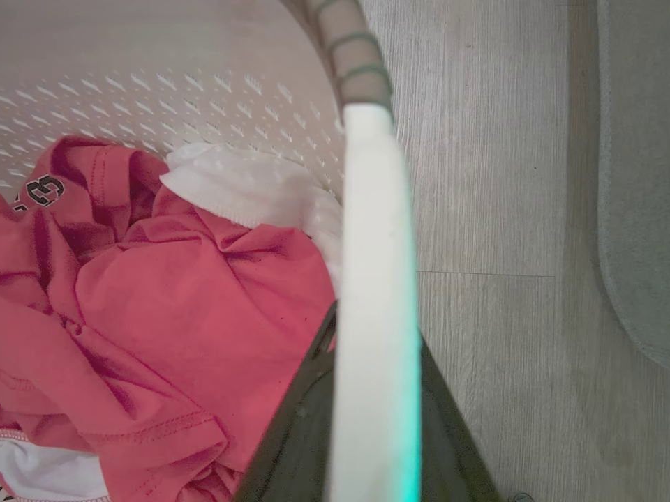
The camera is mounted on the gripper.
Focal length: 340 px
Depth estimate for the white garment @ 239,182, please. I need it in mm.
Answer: 178 millimetres
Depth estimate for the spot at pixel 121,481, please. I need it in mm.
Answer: 149 millimetres
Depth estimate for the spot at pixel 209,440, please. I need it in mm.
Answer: 153 millimetres
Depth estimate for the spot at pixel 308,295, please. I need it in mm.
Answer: 167 millimetres
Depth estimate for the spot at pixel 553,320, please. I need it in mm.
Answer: 344 millimetres
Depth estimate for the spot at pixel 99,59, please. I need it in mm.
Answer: 149 millimetres
